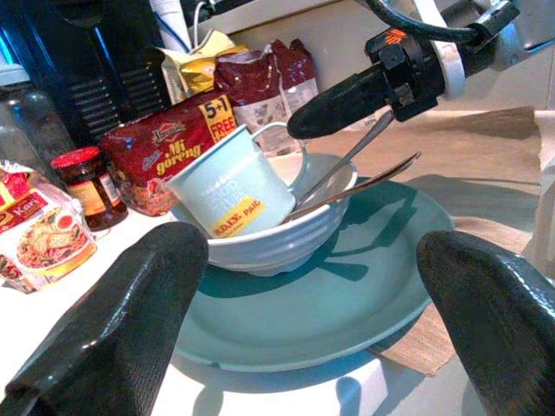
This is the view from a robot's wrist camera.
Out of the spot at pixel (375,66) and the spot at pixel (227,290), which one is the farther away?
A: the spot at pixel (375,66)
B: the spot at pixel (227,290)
B
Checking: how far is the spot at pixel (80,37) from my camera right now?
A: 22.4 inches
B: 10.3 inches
A
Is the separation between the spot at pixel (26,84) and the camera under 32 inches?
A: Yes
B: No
A
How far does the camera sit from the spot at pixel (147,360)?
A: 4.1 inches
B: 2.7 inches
B
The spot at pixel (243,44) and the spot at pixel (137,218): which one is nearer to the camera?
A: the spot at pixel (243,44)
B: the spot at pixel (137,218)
B
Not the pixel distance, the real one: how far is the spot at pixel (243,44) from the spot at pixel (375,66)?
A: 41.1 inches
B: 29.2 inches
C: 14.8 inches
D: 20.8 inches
D
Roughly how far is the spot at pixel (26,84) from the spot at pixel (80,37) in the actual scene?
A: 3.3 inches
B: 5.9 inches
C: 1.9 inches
B
